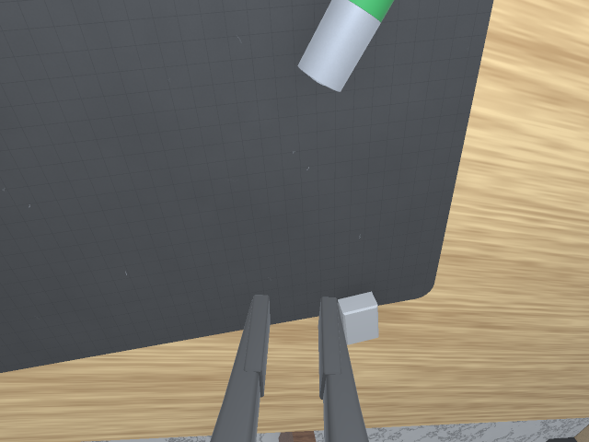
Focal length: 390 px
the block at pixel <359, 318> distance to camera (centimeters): 31
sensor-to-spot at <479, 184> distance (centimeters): 28
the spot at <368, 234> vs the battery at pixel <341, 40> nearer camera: battery at pixel <341, 40>
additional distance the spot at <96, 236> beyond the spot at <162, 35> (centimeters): 6
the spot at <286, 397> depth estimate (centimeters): 39
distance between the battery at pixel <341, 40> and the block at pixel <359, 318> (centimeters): 21
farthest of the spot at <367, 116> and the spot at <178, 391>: spot at <178, 391>
